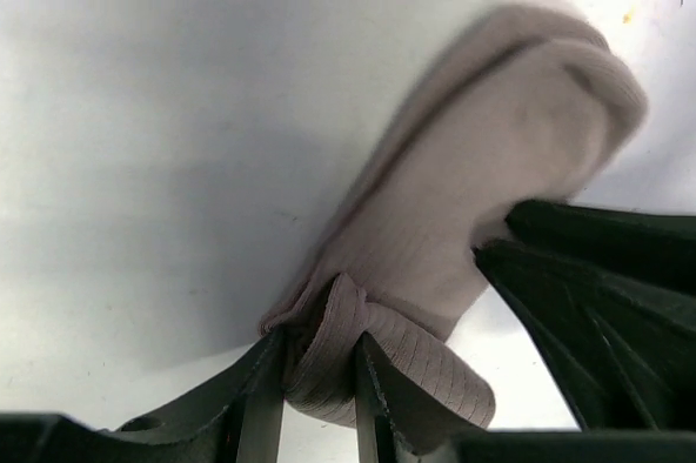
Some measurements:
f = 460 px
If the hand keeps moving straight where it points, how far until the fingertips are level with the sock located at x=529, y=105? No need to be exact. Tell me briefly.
The approach depth from the fingertips to the sock located at x=529, y=105 is about 0.05 m.
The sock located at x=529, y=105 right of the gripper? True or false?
true
